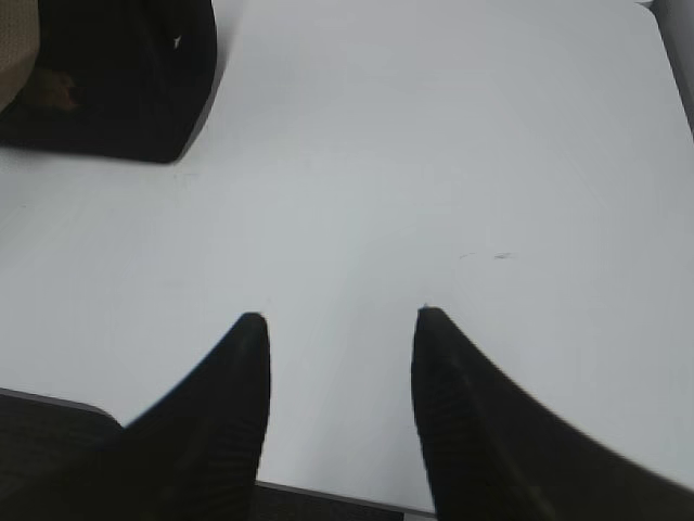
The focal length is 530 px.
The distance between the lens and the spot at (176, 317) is 353 millimeters.
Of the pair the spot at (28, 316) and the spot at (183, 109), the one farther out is the spot at (183, 109).
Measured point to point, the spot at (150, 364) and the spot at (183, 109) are 205 millimeters apart.
